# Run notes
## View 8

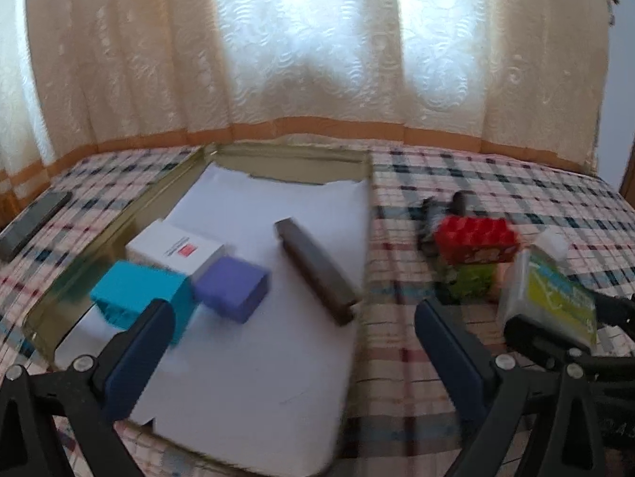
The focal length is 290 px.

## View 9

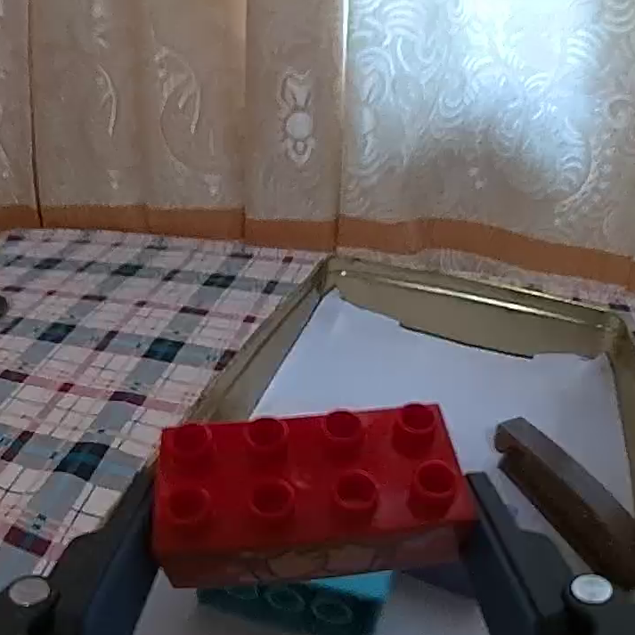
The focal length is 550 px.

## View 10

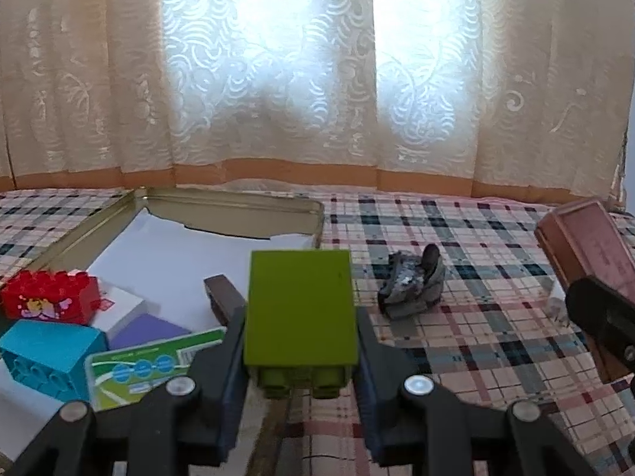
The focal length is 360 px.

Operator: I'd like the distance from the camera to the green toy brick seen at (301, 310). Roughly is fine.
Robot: Depth: 10 centimeters.
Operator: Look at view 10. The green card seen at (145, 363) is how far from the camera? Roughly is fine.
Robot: Approximately 15 centimeters.
